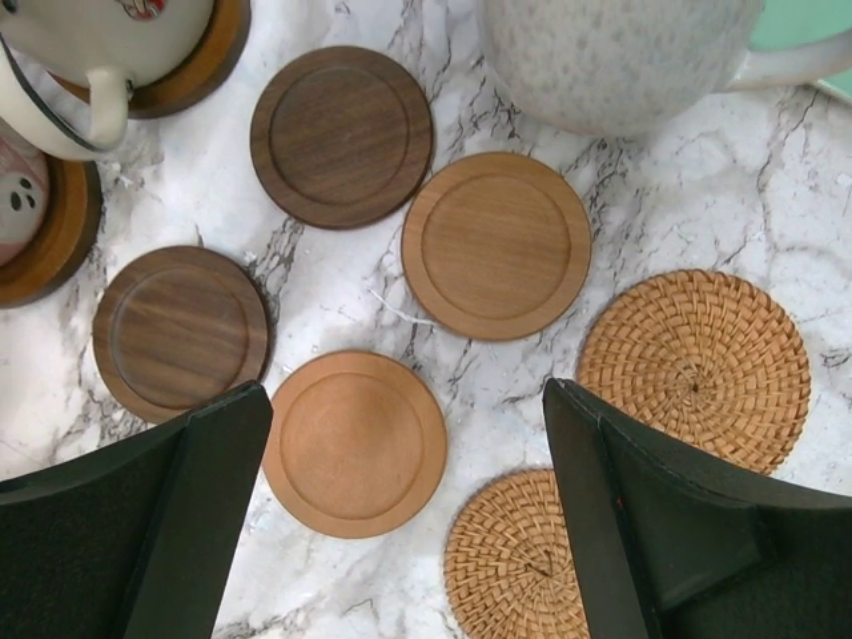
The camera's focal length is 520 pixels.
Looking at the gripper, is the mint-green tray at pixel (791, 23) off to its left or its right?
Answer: Right, that's it.
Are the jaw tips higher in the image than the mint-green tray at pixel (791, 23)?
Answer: No.
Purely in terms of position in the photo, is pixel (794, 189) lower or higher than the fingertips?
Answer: Pixel (794, 189) is higher in the photo.
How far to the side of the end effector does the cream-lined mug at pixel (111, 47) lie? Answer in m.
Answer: 0.127 meters to the left.
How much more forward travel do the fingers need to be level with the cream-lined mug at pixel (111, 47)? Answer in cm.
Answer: The cream-lined mug at pixel (111, 47) is 15.0 centimeters ahead.
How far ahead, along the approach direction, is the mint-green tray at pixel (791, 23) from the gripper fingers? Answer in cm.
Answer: The mint-green tray at pixel (791, 23) is 18.3 centimeters ahead.
